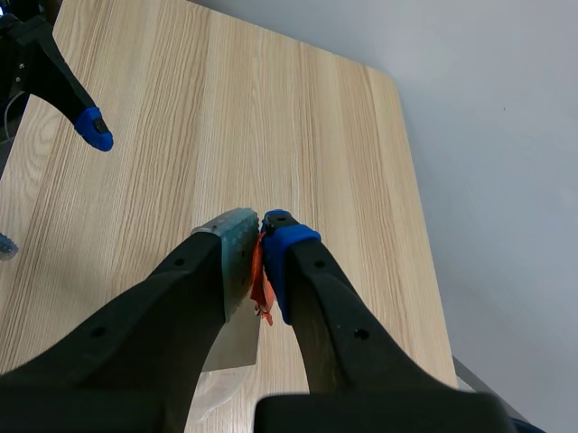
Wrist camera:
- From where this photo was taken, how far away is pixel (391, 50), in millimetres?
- 698 mm.
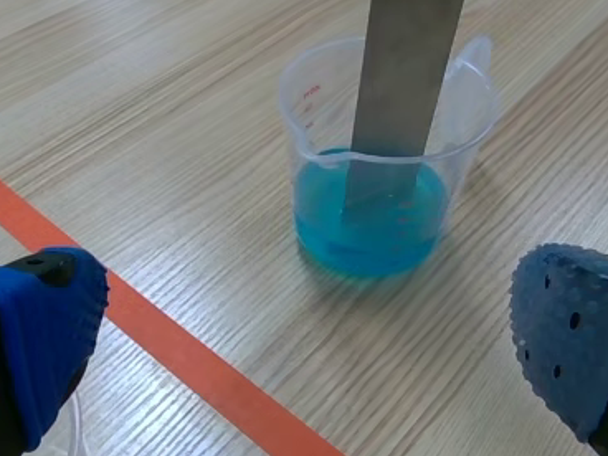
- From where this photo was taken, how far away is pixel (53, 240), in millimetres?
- 330 mm.
